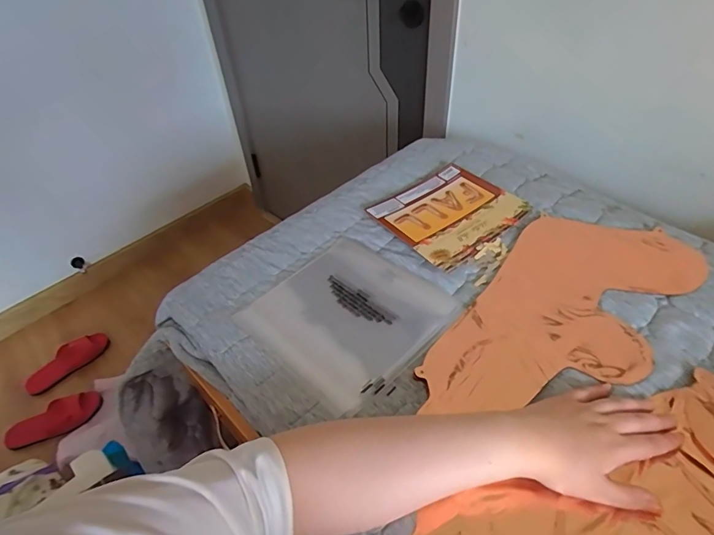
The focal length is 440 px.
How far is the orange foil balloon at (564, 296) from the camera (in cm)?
53.8
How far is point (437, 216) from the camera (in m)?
0.679
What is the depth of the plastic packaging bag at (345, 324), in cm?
55.9
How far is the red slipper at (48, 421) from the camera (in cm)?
125.8
